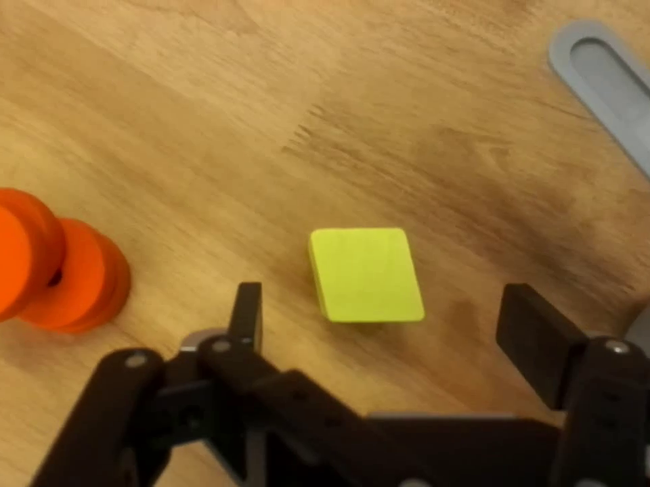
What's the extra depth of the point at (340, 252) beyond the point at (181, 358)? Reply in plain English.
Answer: Depth difference is 30 mm.
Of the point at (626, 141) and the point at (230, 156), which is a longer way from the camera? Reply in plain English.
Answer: The point at (230, 156) is more distant.
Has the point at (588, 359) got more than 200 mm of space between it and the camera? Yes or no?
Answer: no
